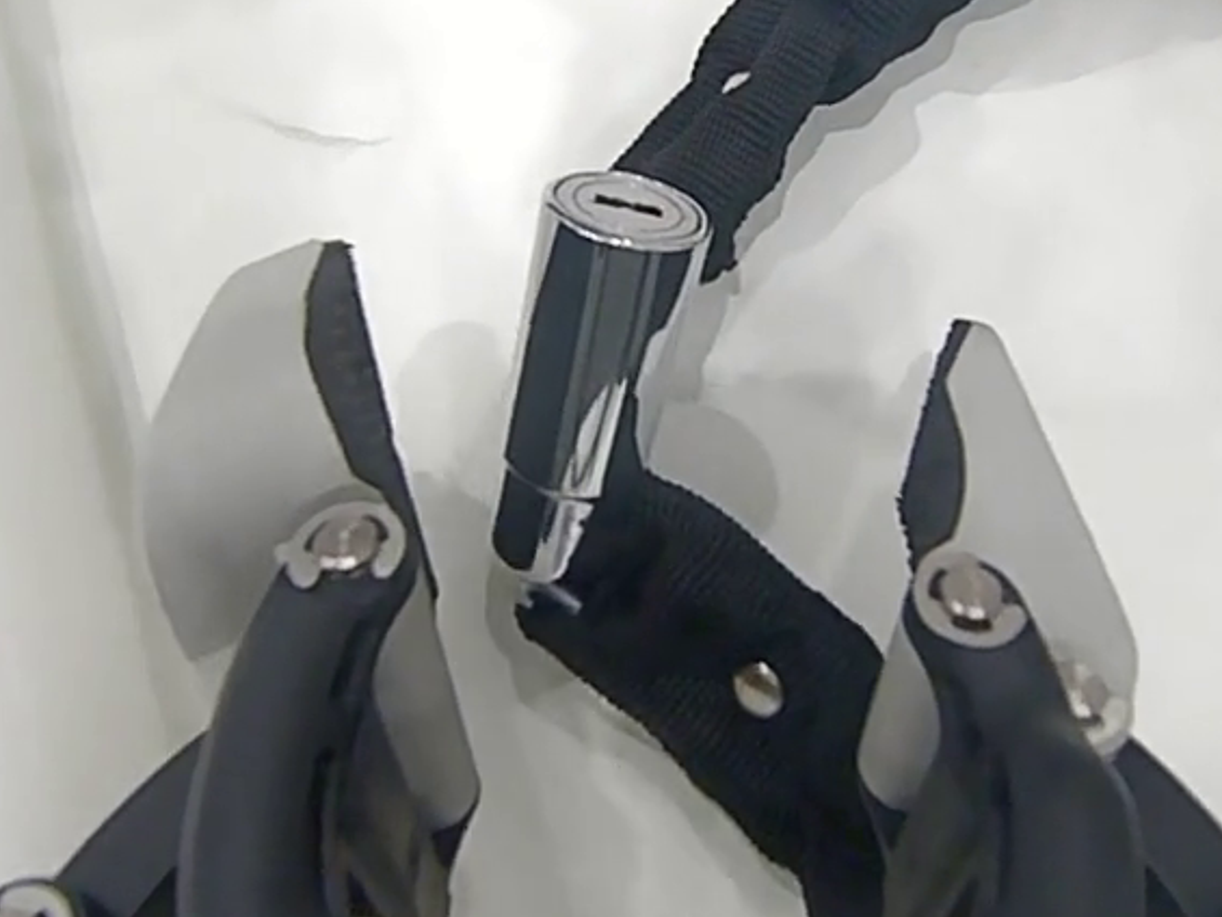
<question>length the silver lock cylinder at (623, 241) please
Give it in cm. Roughly is fine.</question>
<answer>5</answer>
<question>At what distance from the camera does the silver lock cylinder at (623, 241) appear in cm? Roughly is fine.</question>
<answer>11</answer>
<question>The silver lock cylinder at (623, 241) less wide than 4 cm?</question>
<answer>Yes</answer>
